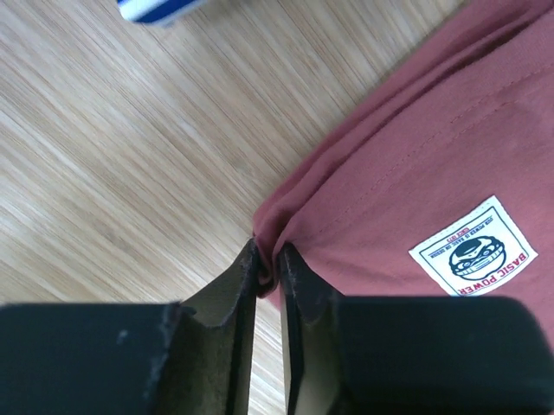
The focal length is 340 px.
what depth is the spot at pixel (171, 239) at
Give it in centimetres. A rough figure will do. Around 15 centimetres.
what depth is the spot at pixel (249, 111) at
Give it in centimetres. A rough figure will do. Around 13 centimetres.
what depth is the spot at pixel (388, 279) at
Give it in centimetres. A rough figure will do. Around 16 centimetres.
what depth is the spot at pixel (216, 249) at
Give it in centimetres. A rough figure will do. Around 15 centimetres.
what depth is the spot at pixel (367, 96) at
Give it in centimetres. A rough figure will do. Around 12 centimetres.
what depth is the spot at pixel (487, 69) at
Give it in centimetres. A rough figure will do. Around 11 centimetres.
